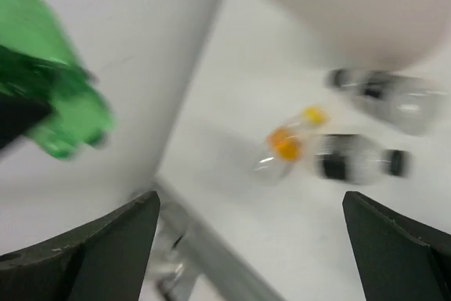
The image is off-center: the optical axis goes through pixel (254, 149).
### Along the camera's axes (x right, y down, z forward), how many mm is the green bottle from the gripper's fingertips in x, in y, and in z? Make each value positive if it lies on that axis's positive side of the fingertips.
-151, -81, 71

